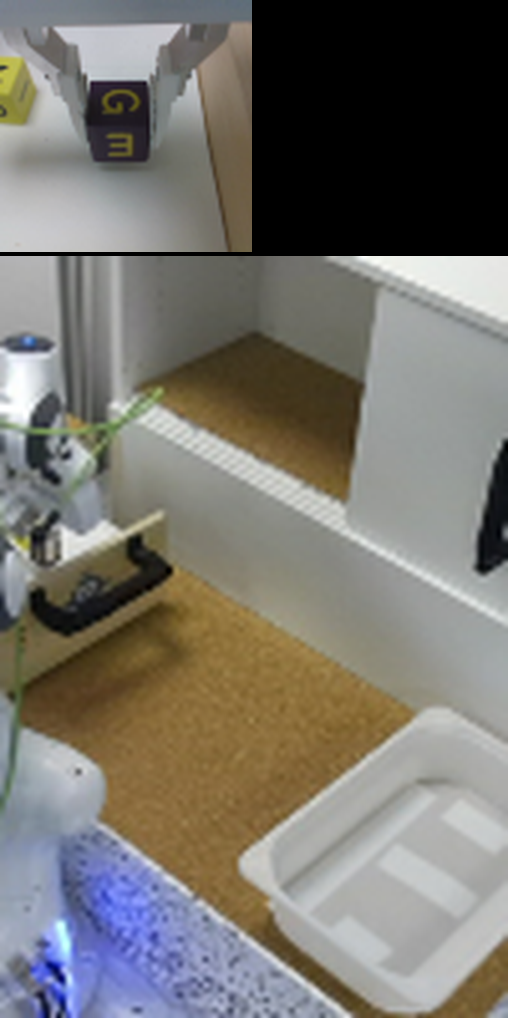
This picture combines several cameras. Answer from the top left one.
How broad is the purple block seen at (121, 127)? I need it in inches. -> 1.4 inches
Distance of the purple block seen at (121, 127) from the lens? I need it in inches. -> 7.2 inches
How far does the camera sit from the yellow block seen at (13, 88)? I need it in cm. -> 20.9 centimetres
